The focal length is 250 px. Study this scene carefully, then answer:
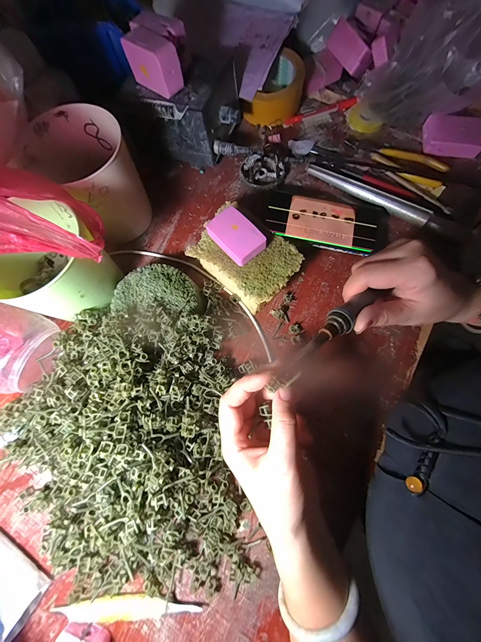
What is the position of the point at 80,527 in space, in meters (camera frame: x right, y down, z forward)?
(-0.157, 0.203, 0.245)

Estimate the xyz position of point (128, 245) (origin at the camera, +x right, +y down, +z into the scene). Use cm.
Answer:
(-16.9, -11.3, 37.4)

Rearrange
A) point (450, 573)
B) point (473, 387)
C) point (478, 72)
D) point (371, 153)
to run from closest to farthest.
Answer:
point (450, 573), point (473, 387), point (478, 72), point (371, 153)

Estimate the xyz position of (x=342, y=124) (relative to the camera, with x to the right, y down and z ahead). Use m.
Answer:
(0.171, -0.329, 0.417)

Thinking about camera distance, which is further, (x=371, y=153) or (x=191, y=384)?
(x=371, y=153)

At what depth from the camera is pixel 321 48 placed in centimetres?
42.0

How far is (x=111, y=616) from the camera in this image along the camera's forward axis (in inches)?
9.57

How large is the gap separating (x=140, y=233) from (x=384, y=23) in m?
0.510

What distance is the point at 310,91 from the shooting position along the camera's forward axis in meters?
0.434

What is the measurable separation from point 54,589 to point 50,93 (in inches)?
23.81

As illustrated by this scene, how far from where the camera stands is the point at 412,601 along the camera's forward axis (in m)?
0.162

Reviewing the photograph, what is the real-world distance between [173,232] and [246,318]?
17.4cm

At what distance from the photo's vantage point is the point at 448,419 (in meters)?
0.190

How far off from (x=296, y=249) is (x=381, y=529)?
0.931 ft

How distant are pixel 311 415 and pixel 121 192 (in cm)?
35.0

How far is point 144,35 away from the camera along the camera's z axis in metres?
0.296

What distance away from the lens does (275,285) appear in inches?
11.89

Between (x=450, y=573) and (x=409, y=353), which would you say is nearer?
(x=450, y=573)

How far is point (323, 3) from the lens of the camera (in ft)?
1.360

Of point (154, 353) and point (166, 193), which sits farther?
point (166, 193)

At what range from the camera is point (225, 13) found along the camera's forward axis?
0.402m

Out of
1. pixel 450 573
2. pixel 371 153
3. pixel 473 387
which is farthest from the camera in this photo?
pixel 371 153

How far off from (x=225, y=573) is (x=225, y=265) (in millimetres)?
332
